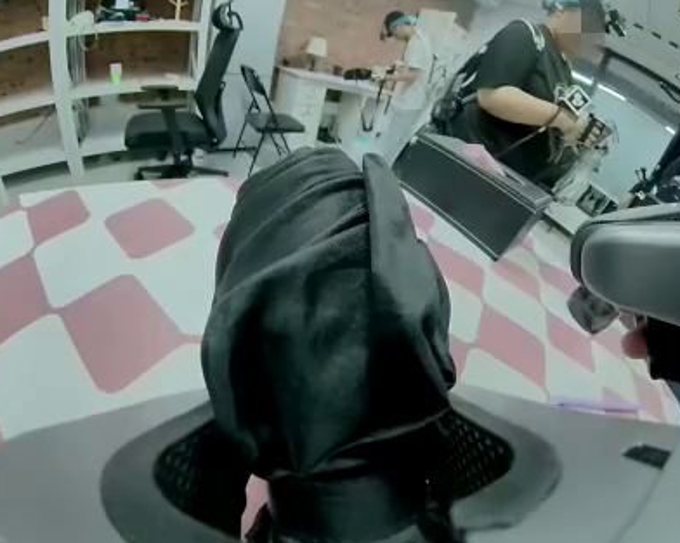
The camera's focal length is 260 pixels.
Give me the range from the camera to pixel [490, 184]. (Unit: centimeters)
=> 31.5
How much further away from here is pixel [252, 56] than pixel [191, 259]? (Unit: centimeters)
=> 146.6
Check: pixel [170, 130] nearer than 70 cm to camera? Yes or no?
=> no
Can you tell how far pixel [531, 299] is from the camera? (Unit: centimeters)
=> 30.3
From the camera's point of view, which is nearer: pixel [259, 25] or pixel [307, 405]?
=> pixel [307, 405]
